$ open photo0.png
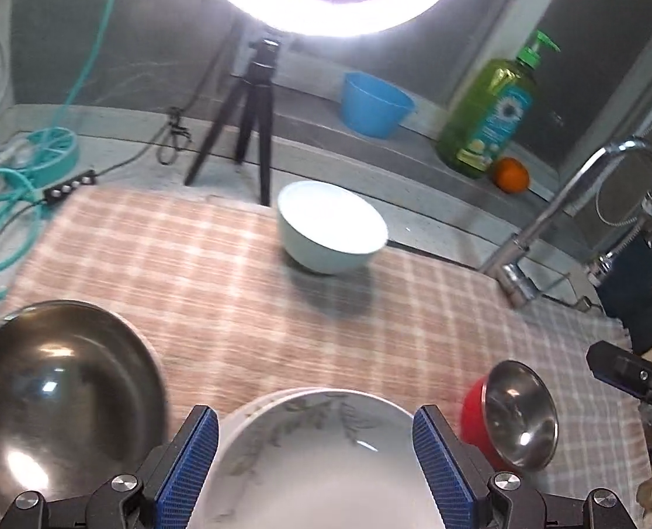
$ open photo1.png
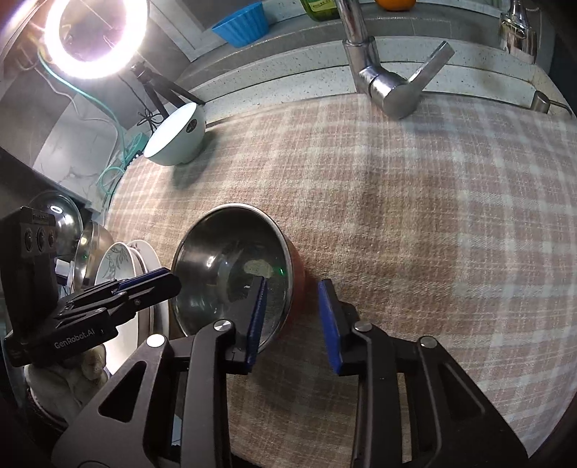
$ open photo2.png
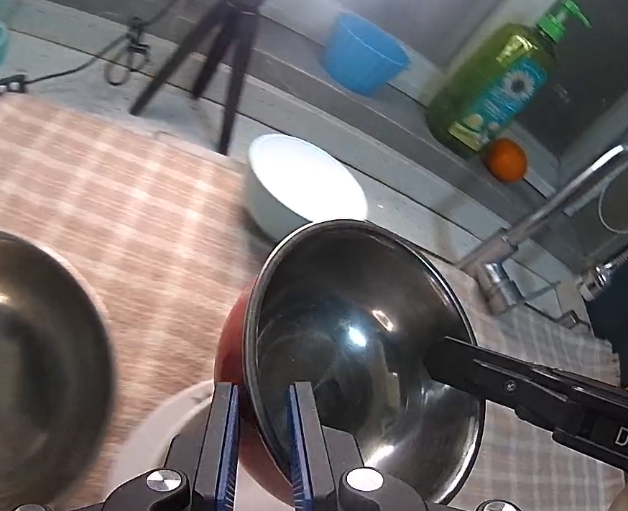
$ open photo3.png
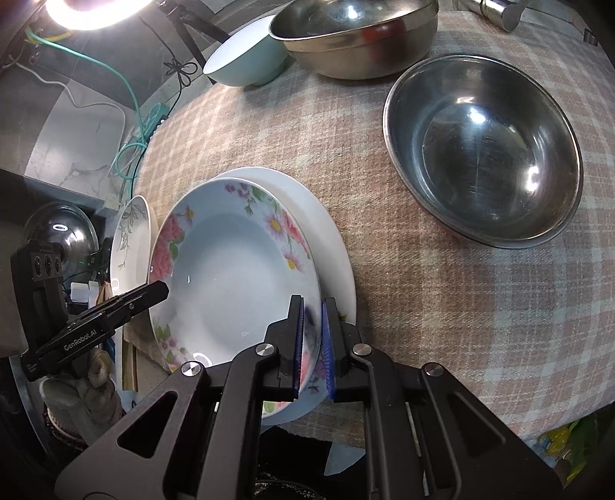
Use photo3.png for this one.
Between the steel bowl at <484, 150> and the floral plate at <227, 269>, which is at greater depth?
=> The floral plate.
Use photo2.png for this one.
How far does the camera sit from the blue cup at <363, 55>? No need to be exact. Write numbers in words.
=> Forty-eight centimetres.
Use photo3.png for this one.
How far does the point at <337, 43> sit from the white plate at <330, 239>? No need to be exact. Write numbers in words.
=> Thirteen centimetres.
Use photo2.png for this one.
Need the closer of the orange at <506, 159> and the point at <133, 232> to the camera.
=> The point at <133, 232>.
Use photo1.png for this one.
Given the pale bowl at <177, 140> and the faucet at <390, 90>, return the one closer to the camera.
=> The faucet.
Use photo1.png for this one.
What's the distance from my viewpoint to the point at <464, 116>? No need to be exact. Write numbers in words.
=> Sixteen centimetres.
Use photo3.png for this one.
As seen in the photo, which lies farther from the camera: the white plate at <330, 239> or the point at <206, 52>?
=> The point at <206, 52>.
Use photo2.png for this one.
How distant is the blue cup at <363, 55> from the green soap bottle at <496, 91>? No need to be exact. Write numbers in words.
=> Eighteen centimetres.
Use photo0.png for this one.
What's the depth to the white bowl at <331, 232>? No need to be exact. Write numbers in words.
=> Thirty-three centimetres.
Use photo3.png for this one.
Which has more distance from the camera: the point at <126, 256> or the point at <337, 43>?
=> The point at <126, 256>.
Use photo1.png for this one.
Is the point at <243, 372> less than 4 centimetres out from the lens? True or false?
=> False.
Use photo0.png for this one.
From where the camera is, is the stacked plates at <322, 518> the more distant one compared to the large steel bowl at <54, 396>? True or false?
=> True.
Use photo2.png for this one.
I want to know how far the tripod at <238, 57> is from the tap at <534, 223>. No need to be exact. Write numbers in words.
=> Thirty-seven centimetres.
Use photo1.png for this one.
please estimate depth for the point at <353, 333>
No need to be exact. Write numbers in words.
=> Seven centimetres.
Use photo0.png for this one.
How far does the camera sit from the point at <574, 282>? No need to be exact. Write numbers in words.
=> Sixty-seven centimetres.
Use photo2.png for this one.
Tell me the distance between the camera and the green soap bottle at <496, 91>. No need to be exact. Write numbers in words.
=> Fifty-one centimetres.
